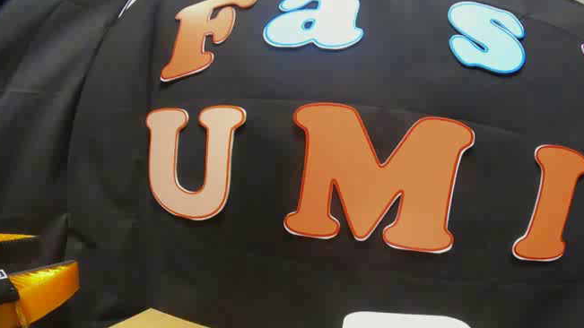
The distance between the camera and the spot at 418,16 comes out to 561 mm.
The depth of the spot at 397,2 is 577 mm.
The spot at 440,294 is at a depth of 510 mm.
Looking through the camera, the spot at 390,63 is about 572 mm away.
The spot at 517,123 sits 484 mm from the camera.
